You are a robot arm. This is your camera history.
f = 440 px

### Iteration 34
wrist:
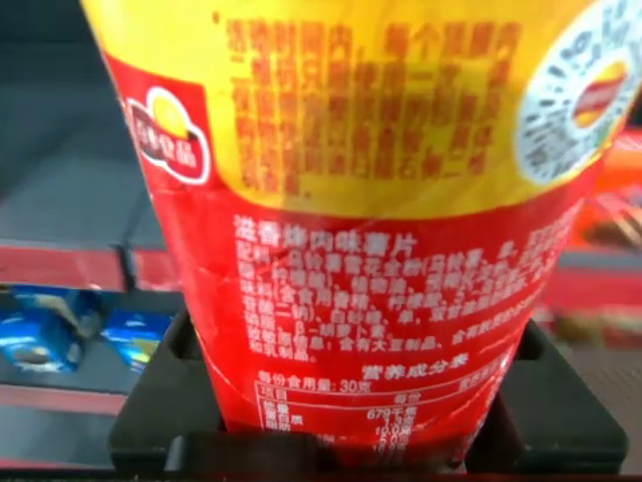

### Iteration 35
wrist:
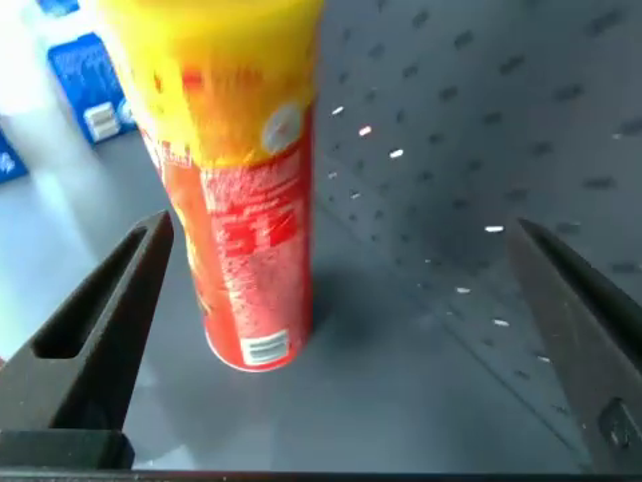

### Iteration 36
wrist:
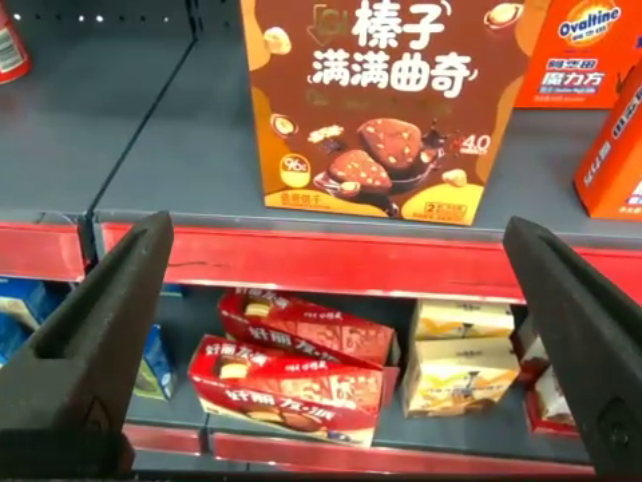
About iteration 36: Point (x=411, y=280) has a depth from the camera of 11.4 inches.
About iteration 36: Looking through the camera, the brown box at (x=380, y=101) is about 8.9 inches away.
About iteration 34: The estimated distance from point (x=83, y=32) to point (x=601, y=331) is 31.8 inches.
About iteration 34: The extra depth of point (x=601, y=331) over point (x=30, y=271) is 6.9 inches.
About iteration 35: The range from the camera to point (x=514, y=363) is 10.2 inches.
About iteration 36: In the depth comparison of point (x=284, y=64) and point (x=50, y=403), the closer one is point (x=50, y=403).
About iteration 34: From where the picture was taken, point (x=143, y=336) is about 26.3 inches away.
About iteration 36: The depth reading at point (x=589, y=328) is 3.4 inches.
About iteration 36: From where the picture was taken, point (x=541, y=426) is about 23.0 inches away.
